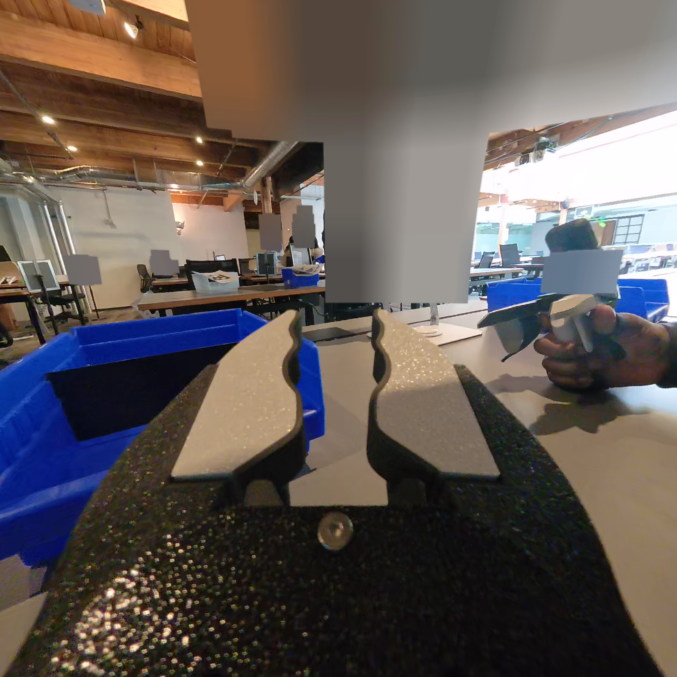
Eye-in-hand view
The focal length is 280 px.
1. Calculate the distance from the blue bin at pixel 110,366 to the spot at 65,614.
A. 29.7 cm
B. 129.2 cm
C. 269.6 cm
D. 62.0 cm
A
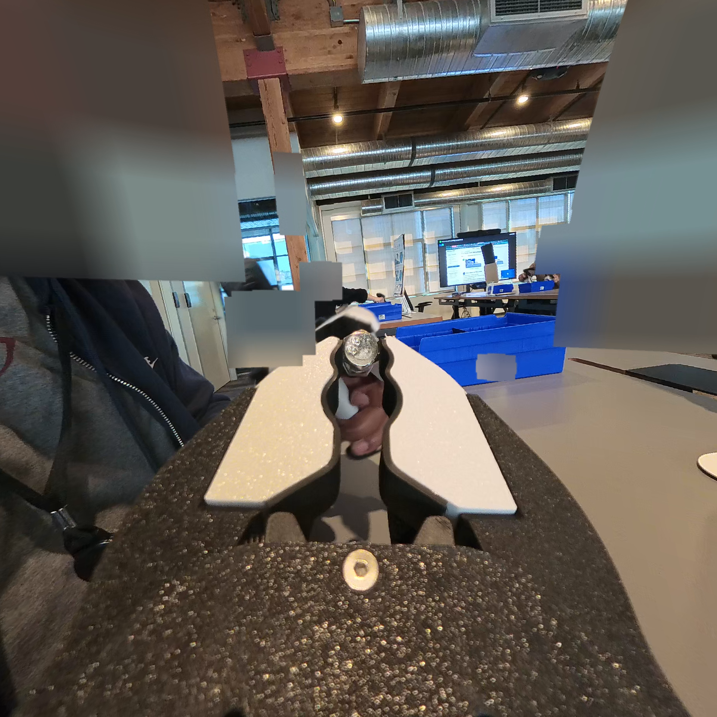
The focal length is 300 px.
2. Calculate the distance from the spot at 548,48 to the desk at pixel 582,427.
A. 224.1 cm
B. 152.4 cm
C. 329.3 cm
C
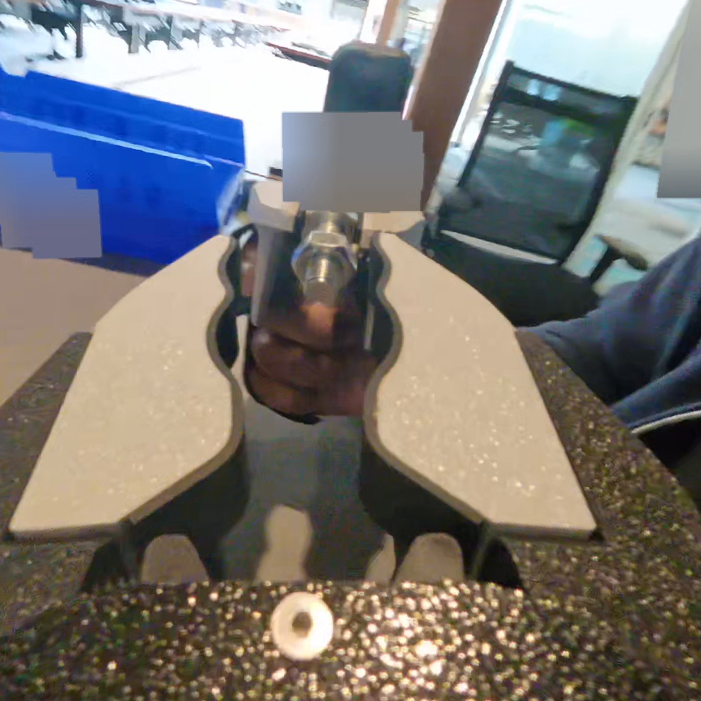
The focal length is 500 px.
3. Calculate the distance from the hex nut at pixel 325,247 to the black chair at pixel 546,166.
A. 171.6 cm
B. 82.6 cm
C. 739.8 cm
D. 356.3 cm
A
